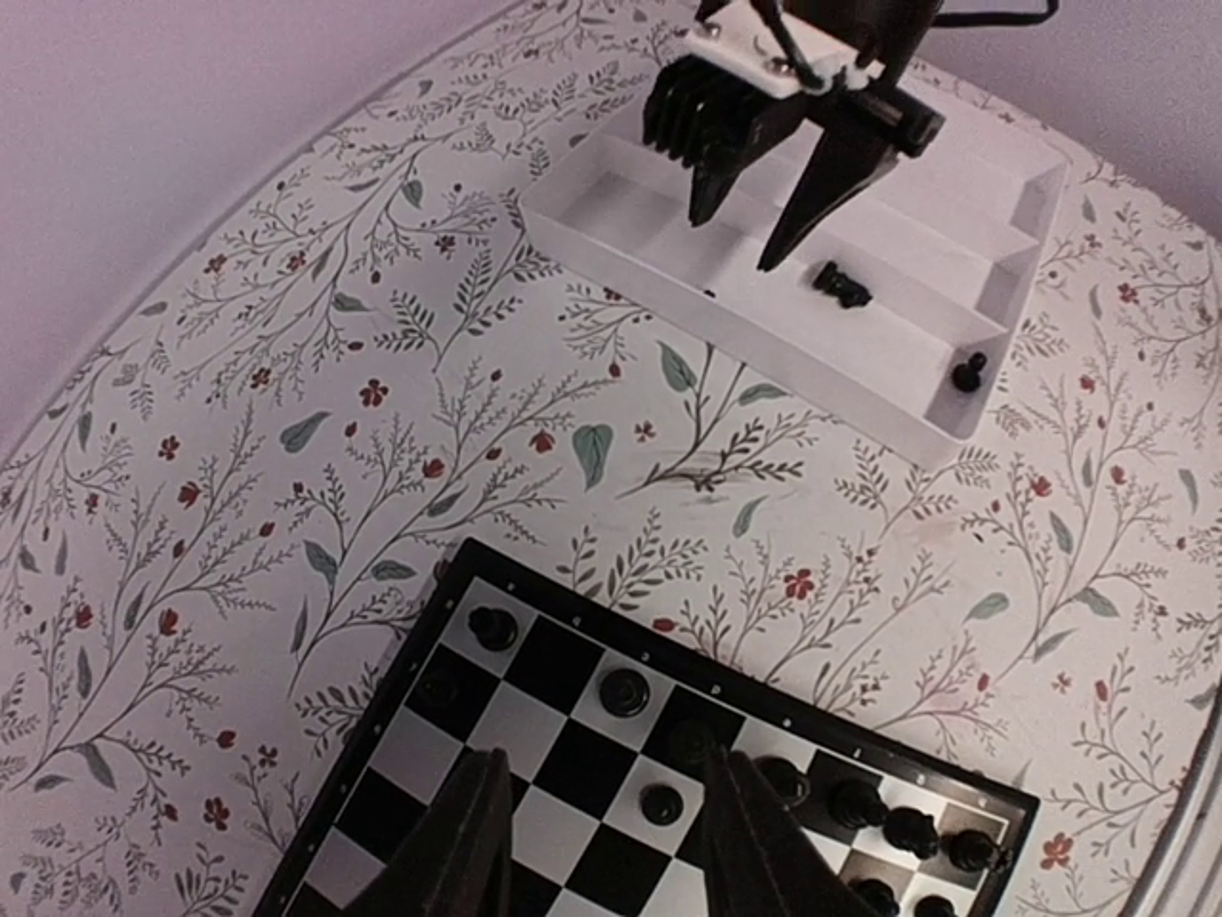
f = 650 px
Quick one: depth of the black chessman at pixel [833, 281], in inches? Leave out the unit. 13.0
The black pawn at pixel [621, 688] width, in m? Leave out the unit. 0.019
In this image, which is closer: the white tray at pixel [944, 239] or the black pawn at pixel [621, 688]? black pawn
